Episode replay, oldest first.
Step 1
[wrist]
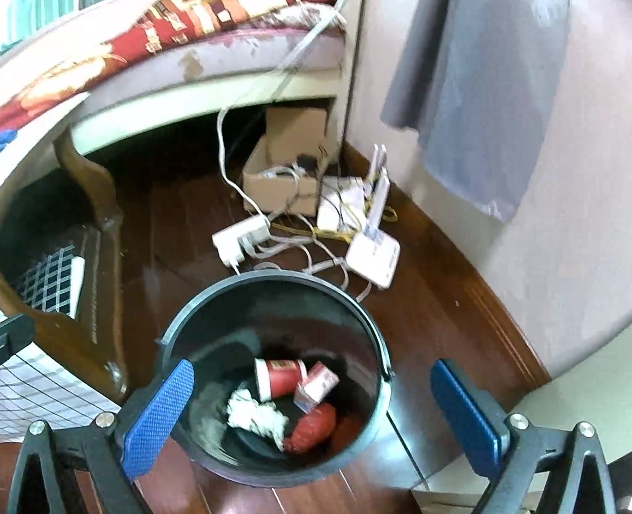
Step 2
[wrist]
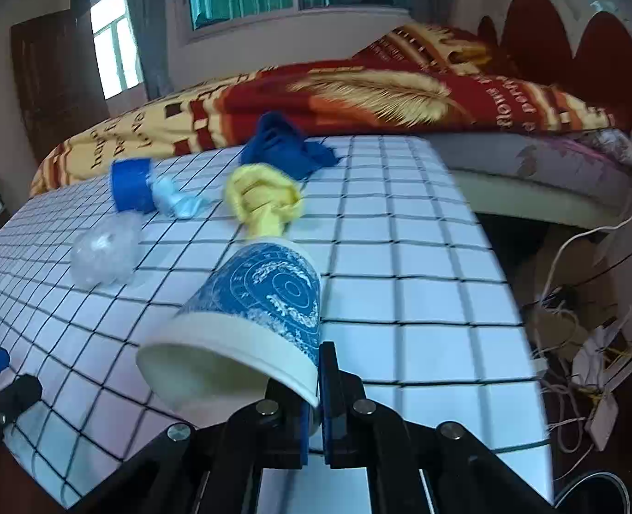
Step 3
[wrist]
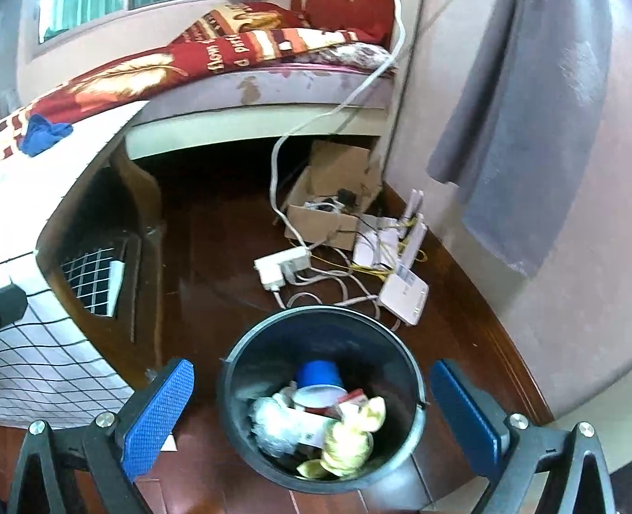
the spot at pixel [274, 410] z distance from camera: 14.5 inches
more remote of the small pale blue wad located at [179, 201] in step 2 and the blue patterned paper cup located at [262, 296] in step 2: The small pale blue wad
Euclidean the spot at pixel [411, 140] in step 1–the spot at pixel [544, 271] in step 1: 17.9 inches
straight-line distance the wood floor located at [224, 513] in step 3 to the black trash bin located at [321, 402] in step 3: 11.3 inches
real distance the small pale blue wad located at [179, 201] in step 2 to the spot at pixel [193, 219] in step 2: 1.0 inches
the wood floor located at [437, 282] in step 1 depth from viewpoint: 25.2 inches
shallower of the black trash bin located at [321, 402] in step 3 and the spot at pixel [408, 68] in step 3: The black trash bin located at [321, 402] in step 3
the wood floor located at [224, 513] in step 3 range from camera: 12.7 inches
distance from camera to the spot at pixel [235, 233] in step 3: 32.6 inches
